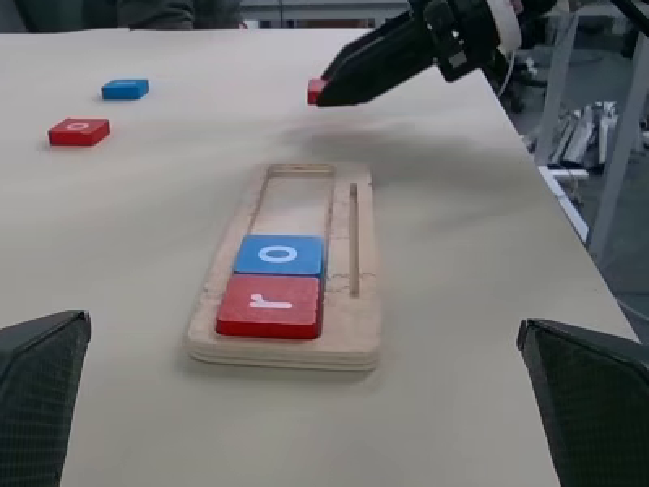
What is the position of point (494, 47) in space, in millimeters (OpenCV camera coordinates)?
(84, -98, 340)

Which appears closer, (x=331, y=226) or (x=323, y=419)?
(x=323, y=419)

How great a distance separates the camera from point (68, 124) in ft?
1.30

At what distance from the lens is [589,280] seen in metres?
0.24

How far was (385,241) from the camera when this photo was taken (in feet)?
0.88

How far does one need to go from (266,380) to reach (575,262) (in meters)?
0.14

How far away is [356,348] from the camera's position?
18.6 centimetres

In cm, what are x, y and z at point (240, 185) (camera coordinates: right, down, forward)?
(-4.2, -2.9, 32.0)

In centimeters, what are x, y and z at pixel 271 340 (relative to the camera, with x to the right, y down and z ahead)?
(-1.6, 2.9, 18.8)

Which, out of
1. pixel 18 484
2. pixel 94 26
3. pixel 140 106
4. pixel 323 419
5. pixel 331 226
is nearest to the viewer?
pixel 18 484

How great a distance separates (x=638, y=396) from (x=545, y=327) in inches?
1.00

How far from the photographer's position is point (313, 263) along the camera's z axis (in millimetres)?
222

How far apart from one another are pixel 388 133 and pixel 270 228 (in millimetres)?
146

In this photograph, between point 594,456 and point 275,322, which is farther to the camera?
point 275,322

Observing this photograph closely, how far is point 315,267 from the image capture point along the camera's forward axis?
0.22 metres

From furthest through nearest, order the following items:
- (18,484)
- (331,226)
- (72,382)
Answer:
(331,226)
(72,382)
(18,484)

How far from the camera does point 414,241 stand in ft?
0.88

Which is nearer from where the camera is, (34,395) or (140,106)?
(34,395)

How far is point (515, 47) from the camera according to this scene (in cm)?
33.6

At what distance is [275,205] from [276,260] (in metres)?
0.07

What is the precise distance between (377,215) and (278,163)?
78 millimetres

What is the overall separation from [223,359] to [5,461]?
0.12 meters

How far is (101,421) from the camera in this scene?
15.7 cm
